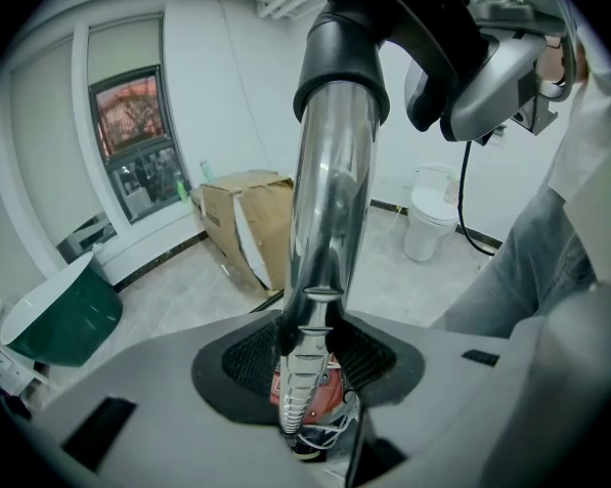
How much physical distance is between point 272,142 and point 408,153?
155.1cm

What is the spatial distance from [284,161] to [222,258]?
144.9cm

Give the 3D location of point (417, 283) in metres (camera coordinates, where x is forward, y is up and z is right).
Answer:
(0.893, -0.277, 0.746)

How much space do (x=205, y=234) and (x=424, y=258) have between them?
2.054 metres

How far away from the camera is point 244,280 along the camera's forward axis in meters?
1.055

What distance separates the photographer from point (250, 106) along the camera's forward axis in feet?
4.177

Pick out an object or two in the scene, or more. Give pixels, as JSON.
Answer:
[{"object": "chrome wand", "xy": [330, 202]}, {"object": "black collar", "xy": [340, 69]}]

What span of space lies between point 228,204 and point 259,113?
5.134 ft

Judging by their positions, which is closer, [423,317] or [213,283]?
[423,317]

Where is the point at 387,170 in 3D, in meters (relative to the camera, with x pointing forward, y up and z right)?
(1.472, 0.805, 0.904)

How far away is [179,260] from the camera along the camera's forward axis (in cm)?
126.5

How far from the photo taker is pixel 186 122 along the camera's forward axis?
95.2cm

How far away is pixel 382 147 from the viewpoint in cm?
136.9

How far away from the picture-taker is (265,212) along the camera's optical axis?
65.6 cm

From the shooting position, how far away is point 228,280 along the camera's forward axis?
1060 mm

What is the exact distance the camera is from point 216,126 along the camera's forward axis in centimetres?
115.5

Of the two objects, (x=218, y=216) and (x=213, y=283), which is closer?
(x=218, y=216)

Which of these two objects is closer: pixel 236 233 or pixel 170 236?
pixel 236 233
